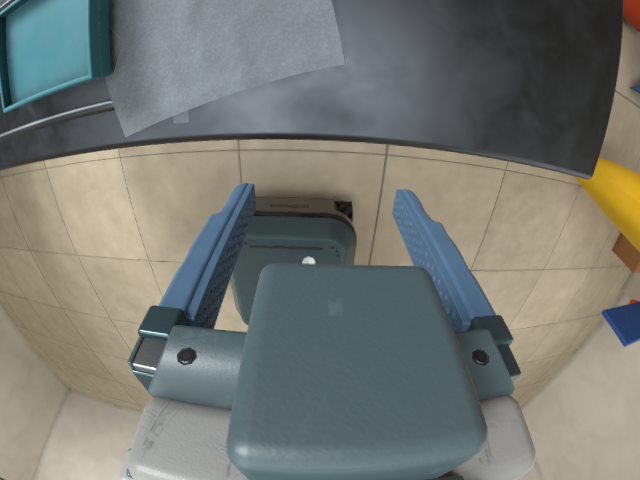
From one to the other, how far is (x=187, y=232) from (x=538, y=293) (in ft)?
6.732

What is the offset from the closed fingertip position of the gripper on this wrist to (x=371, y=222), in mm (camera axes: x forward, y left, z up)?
(1035, -211, 49)

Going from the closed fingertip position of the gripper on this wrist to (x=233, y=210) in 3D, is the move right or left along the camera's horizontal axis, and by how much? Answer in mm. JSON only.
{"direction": "left", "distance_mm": 44}

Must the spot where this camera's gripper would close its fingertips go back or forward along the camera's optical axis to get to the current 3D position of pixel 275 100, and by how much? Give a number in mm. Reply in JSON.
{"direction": "forward", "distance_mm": 61}

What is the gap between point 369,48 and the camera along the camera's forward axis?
0.664ft

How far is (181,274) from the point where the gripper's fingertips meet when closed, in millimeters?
97

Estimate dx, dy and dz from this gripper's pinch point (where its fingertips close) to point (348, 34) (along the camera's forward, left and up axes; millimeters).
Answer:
(29, -20, 143)

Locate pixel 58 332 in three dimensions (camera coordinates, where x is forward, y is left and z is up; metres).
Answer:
(1.804, 2.378, -0.841)

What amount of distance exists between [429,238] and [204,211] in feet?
3.874

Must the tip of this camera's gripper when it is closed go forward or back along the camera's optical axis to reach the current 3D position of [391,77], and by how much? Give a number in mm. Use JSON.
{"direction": "forward", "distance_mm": 49}

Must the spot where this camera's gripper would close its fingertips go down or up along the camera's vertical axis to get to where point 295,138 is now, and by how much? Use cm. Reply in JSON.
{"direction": "up", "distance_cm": 6.7}

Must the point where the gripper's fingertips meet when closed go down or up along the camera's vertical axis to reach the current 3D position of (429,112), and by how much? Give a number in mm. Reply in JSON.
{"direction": "up", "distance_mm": 90}

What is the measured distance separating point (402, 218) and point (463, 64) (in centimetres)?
17.5

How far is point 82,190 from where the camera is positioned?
1081 millimetres

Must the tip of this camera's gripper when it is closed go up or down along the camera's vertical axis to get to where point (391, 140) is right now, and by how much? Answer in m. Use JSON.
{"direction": "up", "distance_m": 0.066}

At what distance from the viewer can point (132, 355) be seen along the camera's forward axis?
6.2 cm

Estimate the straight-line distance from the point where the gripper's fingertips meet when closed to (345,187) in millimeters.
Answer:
968

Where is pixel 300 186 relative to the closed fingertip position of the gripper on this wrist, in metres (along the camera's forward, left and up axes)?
(0.943, 0.078, 0.182)

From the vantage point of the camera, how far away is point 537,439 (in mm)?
2239

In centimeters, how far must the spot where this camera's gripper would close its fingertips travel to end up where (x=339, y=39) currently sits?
13.9
